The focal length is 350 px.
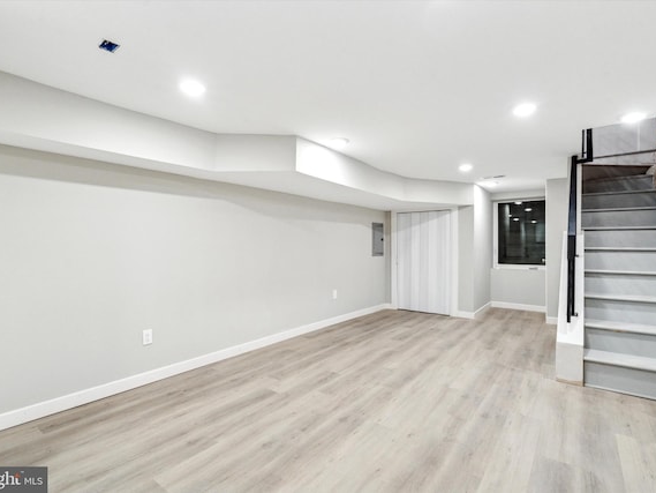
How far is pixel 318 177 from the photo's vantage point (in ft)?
11.4

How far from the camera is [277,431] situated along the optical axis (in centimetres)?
232

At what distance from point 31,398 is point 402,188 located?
461cm

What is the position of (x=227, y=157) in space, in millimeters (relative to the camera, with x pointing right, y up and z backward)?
(-917, 816, -3213)

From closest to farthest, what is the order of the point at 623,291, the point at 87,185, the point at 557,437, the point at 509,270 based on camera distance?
the point at 557,437 < the point at 87,185 < the point at 623,291 < the point at 509,270

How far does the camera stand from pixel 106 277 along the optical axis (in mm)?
2858

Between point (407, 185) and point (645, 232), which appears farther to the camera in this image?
point (407, 185)

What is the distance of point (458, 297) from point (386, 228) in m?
1.76

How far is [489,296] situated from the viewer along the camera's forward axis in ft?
21.3

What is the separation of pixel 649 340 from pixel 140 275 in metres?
4.38

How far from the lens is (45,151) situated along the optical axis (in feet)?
8.41

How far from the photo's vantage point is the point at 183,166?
3.03 metres

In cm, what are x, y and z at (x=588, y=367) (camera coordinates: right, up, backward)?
(226, -105, -294)

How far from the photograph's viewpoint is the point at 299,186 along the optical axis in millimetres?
3939

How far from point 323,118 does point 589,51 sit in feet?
5.67

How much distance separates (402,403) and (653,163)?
16.7 ft

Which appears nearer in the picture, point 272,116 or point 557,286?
point 272,116

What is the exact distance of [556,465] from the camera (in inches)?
75.3

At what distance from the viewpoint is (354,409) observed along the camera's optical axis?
261 centimetres

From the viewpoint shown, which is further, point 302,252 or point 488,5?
point 302,252

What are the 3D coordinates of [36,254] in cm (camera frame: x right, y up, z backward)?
(-207, -6, -252)

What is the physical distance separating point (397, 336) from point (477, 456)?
2.61m

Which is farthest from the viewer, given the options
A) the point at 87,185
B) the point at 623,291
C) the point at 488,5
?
the point at 623,291
